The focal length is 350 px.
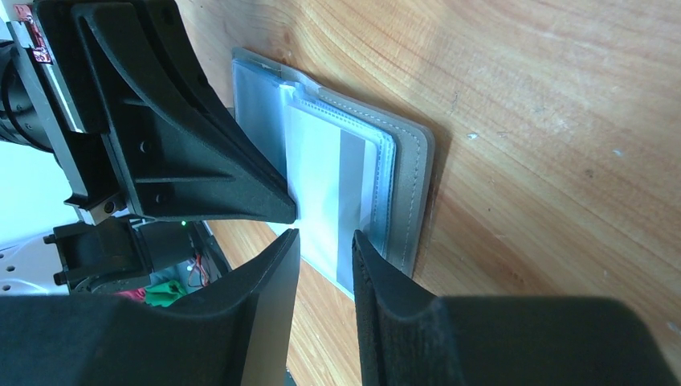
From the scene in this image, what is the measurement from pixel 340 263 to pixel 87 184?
12.7 centimetres

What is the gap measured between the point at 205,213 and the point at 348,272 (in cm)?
8.2

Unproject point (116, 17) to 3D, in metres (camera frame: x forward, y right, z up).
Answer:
(0.138, -0.090, 0.070)

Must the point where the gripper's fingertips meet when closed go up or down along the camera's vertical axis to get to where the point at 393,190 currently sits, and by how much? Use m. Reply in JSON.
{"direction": "up", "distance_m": 0.020}

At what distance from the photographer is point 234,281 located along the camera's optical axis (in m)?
0.087

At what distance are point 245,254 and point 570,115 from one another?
0.297 m

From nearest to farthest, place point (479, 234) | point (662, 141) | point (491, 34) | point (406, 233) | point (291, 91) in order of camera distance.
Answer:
point (662, 141) < point (491, 34) < point (479, 234) < point (406, 233) < point (291, 91)

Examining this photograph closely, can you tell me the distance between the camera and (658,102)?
67 mm

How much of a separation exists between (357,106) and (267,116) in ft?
0.242

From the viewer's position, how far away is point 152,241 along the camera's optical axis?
1.355ft

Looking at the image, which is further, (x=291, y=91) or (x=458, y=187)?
(x=291, y=91)

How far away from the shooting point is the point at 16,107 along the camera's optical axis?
16.4cm

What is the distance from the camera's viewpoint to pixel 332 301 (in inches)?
8.14

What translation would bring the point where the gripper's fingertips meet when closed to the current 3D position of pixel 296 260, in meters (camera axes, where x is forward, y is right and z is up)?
(-0.011, -0.010, -0.008)

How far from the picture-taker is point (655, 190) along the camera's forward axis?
0.071 metres

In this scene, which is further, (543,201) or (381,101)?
(381,101)

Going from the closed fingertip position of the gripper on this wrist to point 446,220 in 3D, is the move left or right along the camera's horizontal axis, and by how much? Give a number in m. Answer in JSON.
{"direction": "right", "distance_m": 0.044}

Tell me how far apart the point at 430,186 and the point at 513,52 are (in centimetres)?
4.9

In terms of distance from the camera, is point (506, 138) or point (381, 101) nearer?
point (506, 138)

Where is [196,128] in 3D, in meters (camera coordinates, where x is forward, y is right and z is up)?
(0.159, -0.065, 0.029)

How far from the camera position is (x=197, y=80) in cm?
17.2

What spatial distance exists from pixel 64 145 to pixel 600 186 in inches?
7.80

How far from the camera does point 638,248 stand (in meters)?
0.077

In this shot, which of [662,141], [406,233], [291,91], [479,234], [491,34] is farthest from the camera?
[291,91]

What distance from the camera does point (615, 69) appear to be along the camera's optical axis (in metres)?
0.071

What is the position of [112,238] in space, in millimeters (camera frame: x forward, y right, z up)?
(385, -253, -53)

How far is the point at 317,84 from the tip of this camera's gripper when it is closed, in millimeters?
68
